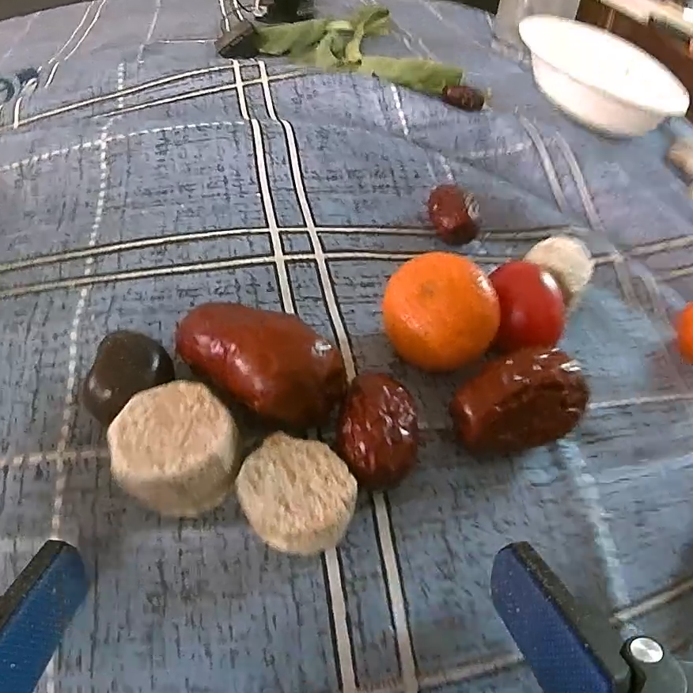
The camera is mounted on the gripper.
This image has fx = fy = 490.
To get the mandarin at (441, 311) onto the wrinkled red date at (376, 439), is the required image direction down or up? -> down
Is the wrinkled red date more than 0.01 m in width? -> yes
